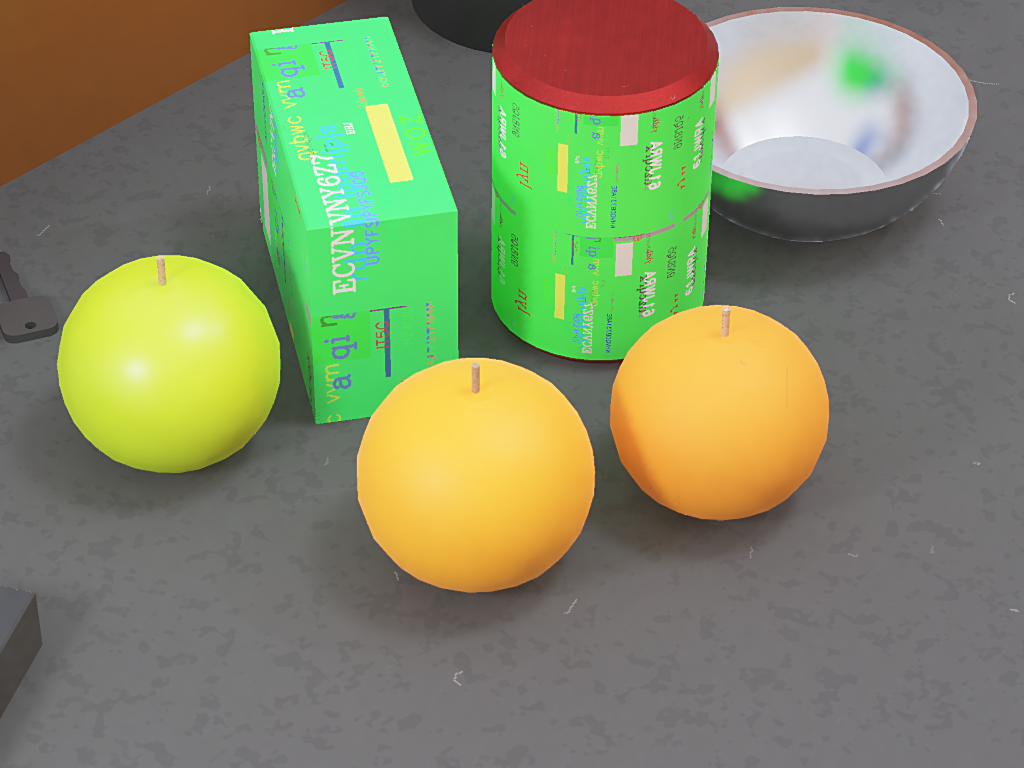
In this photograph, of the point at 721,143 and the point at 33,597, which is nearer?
the point at 33,597

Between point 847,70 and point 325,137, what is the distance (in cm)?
23.3

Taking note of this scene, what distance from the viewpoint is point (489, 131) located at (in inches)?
43.27

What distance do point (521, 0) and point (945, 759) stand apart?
39.1cm

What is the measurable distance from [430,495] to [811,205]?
0.683 feet

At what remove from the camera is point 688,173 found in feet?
3.125

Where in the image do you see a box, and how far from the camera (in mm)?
(353, 212), 922 mm

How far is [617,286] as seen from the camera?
0.968 m

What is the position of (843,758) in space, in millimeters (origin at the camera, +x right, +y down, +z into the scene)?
(97, 110, 855)

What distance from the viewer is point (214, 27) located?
111.7 centimetres

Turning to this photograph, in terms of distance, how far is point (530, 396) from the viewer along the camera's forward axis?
880 millimetres

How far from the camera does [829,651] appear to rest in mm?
889

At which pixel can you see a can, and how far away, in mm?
(600, 171), 937 mm

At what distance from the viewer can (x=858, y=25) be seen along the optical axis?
1.082 m

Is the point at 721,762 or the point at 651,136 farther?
the point at 651,136

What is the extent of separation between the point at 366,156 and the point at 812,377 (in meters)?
0.162

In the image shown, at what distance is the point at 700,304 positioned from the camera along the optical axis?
100.5 centimetres

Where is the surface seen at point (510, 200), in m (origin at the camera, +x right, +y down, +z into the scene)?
(-0.001, -0.061, 0.965)

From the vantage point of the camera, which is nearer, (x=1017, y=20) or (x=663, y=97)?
(x=663, y=97)
